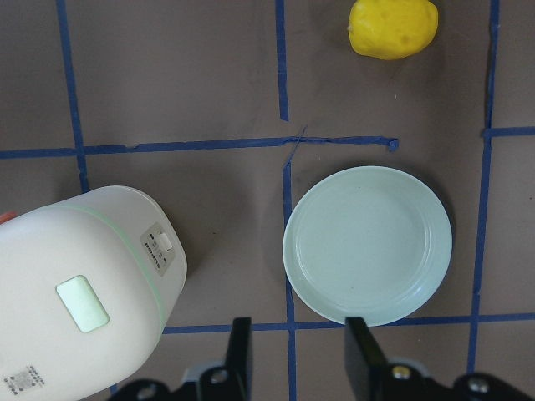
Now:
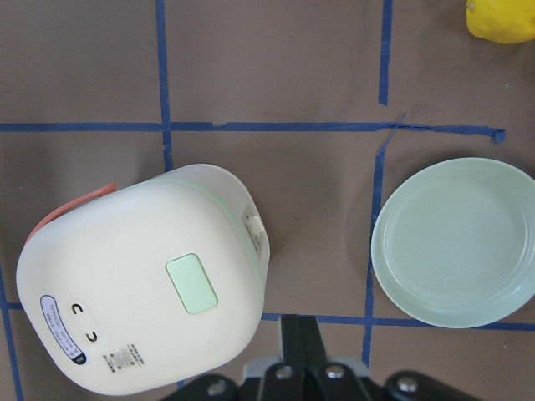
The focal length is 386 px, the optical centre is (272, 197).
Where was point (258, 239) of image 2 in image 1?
[165, 255]
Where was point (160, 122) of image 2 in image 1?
[73, 147]
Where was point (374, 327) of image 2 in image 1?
[297, 331]
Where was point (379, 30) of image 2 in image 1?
[275, 52]
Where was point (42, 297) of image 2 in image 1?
out of view
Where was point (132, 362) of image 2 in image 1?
[33, 383]
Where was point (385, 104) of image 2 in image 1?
[286, 119]
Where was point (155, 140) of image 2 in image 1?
[70, 165]
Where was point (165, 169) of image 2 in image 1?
[82, 192]
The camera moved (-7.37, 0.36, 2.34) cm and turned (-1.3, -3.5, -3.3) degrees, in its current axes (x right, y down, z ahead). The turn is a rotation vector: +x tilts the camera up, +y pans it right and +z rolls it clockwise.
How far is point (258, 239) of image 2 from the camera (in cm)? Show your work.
Same point in image 1: (165, 255)
Lens distortion: small
Corrected for the turn = (165, 255) rotated by (1.3, 3.5, 3.3) degrees = (187, 240)
Shift in x = 187 − 258 = -71 px
Pixels from centre = 187 − 272 = -85 px
Depth = (focal length × move right − pixels from centre × move ahead) ÷ shift = (386 × (-7.37) − (-85) × 2.34) ÷ (-71) = (-2844.82 − (-198.9)) ÷ (-71) = -2645.92 ÷ (-71) = 37.3 cm
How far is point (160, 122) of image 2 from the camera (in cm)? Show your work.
Same point in image 1: (73, 147)
Lens distortion: small
Corrected for the turn = (73, 147) rotated by (1.3, 3.5, 3.3) degrees = (105, 129)
Shift in x = 105 − 160 = -55 px
Pixels from centre = 105 − 272 = -167 px
Depth = (focal length × move right − pixels from centre × move ahead) ÷ shift = (386 × (-7.37) − (-167) × 2.34) ÷ (-55) = (-2844.82 − (-390.78)) ÷ (-55) = -2454.04 ÷ (-55) = 44.6 cm
